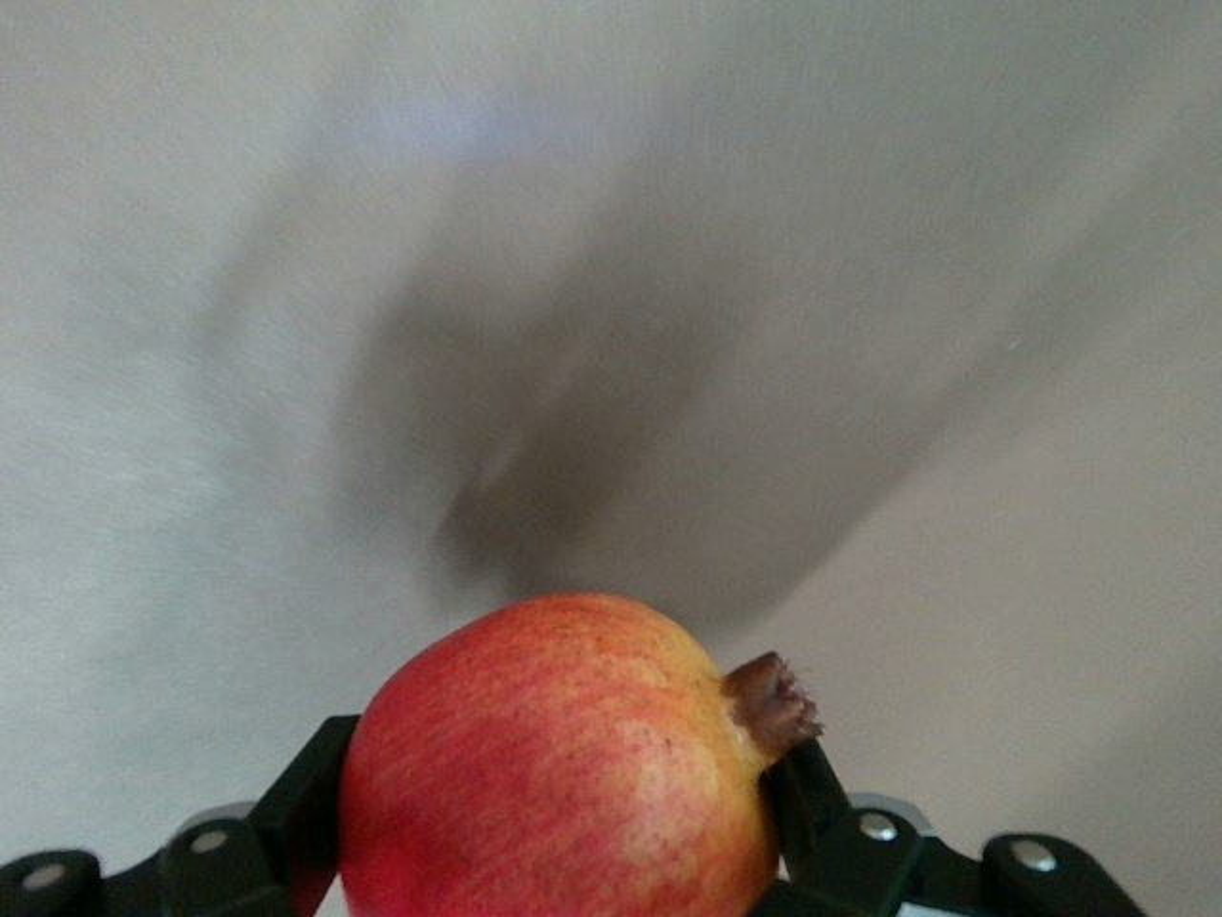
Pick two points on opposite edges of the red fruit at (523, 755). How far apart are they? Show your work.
Actual size ≈ 7.5 cm
Edge pixels: (346, 755), (778, 755)
Apparent size = 778 − 346 = 432 px
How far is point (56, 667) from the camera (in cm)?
17.2
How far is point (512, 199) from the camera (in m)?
0.139
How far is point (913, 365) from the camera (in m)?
0.166
